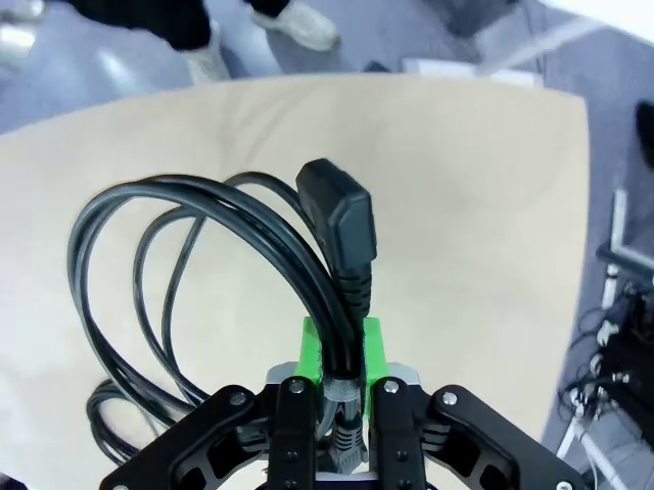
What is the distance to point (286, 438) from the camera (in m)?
0.084

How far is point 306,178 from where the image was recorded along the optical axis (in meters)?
0.127

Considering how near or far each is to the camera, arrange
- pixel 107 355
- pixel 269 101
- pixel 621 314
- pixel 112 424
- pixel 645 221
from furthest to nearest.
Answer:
pixel 621 314 → pixel 645 221 → pixel 112 424 → pixel 269 101 → pixel 107 355

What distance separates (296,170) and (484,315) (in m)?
0.215

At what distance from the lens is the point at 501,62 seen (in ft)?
2.634

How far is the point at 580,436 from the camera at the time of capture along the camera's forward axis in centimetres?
131.9

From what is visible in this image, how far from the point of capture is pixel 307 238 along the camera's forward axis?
1.004 feet

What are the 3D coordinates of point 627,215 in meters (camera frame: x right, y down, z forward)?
(1.219, -0.151, 1.149)

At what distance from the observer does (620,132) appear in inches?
41.86

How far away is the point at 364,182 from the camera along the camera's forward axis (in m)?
0.295

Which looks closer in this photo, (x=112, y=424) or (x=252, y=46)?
(x=112, y=424)

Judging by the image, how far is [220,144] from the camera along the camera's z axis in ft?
0.944

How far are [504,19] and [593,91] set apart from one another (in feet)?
1.422

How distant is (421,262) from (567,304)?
17.0cm

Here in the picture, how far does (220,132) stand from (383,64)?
0.938 m

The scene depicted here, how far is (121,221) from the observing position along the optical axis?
0.305m

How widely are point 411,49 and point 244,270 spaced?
1025mm

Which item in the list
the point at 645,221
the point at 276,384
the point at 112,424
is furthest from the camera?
the point at 645,221

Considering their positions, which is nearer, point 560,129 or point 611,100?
point 560,129

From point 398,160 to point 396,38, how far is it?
0.957m

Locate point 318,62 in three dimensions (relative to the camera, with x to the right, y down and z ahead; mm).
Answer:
(-29, -589, 1044)

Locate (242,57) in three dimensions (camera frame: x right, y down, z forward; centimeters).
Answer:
(-26.9, -61.8, 103.9)

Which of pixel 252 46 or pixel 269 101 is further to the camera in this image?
pixel 252 46
